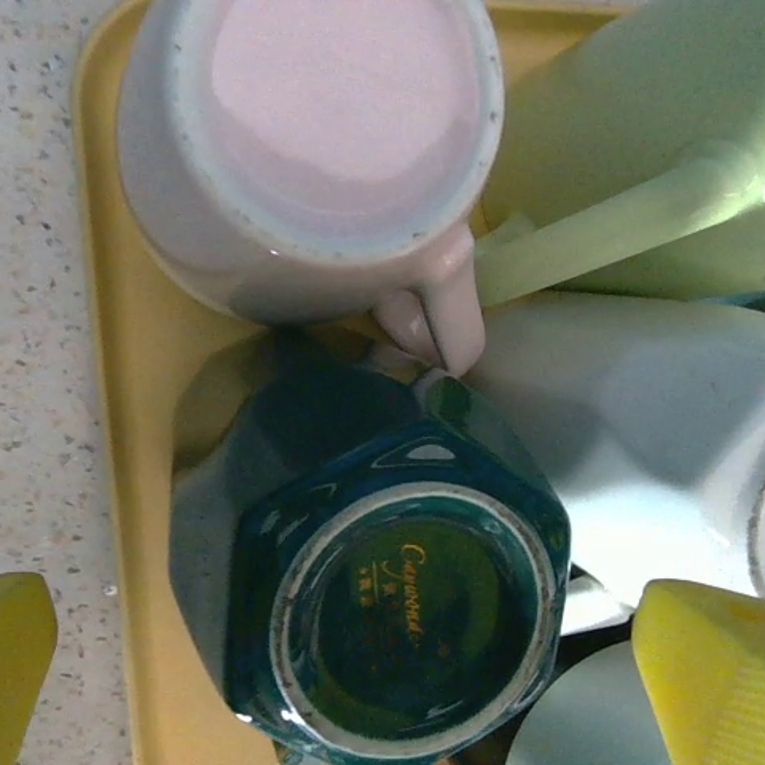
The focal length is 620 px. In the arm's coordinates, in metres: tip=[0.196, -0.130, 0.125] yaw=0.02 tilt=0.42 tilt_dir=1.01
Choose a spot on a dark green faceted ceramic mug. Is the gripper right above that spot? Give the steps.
Dark green faceted ceramic mug: pixel (397, 606)
Where the gripper would land: (337, 602)
Gap right in the image ≈ 0.010 m
Gap up in the image ≈ -0.002 m
Image right, in the arm's axes = (cos(yaw), sin(yaw)) = (cos(0.02), sin(0.02)) = (1.000, 0.020)
Image up, in the arm's axes = (-sin(yaw), cos(yaw)) = (-0.020, 1.000)
Move = gap right × image right + gap up × image up = 0.010 × (1.000, 0.020) + (-0.002) × (-0.020, 1.000) = (0.010, -0.002) m
Goal = tip + move = (0.196, -0.130) + (0.010, -0.002) = (0.206, -0.132) m
Length of the move = √(0.010² + (-0.002)²) = 0.010 m
Lined up (within 0.02 m)? 0.010 < 0.02, so yes
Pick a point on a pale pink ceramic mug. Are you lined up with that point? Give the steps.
Pale pink ceramic mug: pixel (302, 128)
Where the gripper would land: (337, 602)
Gap right in the image ≈ -0.004 m
Gap up in the image ≈ 0.071 m
Image right, in the arm's axes = (cos(yaw), sin(yaw)) = (cos(0.02), sin(0.02)) = (1.000, 0.020)
Image up, in the arm's axes = (-sin(yaw), cos(yaw)) = (-0.020, 1.000)
Move = gap right × image right + gap up × image up = -0.004 × (1.000, 0.020) + 0.071 × (-0.020, 1.000) = (-0.005, 0.071) m
Goal = tip + move = (0.196, -0.130) + (-0.005, 0.071) = (0.191, -0.059) m
Length of the move = √((-0.005)² + 0.071²) = 0.071 m
Lined up (within 0.02 m)? 0.071 ≥ 0.02, so no
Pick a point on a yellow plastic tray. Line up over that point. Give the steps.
Yellow plastic tray: pixel (126, 478)
Where the gripper would land: (337, 602)
Gap right in the image ≈ -0.041 m
Gap up in the image ≈ -0.008 m (measured in the arm's xy plane; from this camera angle, the point appears above the landing spot)
Image right, in the arm's axes = (cos(yaw), sin(yaw)) = (cos(0.02), sin(0.02)) = (1.000, 0.020)
Image up, in the arm's axes = (-sin(yaw), cos(yaw)) = (-0.020, 1.000)
Move = gap right × image right + gap up × image up = -0.041 × (1.000, 0.020) + (-0.008) × (-0.020, 1.000) = (-0.041, -0.009) m
Goal = tip + move = (0.196, -0.130) + (-0.041, -0.009) = (0.155, -0.139) m
Length of the move = √((-0.041)² + (-0.009)²) = 0.042 m
Lined up already (within 0.02 m)? 0.042 ≥ 0.02, so no
